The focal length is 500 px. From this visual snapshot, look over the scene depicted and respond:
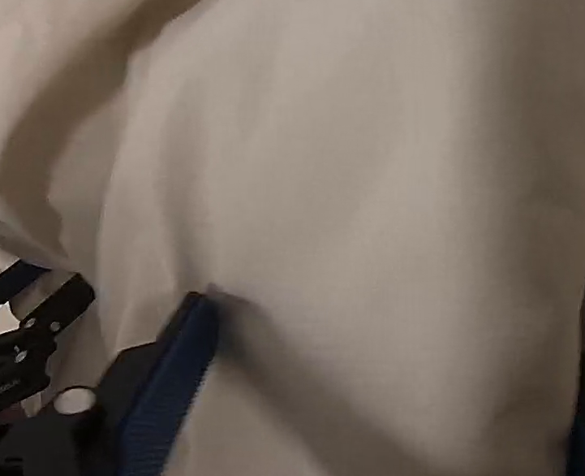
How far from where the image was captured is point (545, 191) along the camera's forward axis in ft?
0.275

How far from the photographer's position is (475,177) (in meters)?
0.084

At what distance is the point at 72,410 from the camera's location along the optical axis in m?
0.083

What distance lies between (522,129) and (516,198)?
13 millimetres

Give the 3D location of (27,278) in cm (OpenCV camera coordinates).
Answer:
(-14.6, 2.5, 24.8)

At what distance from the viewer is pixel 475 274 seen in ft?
0.271

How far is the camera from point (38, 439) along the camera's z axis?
7.5cm

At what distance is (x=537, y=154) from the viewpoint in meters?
0.084

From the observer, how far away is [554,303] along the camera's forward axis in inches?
3.20

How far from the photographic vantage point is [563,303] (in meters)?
0.082

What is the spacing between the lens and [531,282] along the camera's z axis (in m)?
0.081

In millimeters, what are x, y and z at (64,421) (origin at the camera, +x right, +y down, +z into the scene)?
(-42, 33, 80)

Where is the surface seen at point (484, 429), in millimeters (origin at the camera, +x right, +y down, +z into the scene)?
(33, 36, 82)
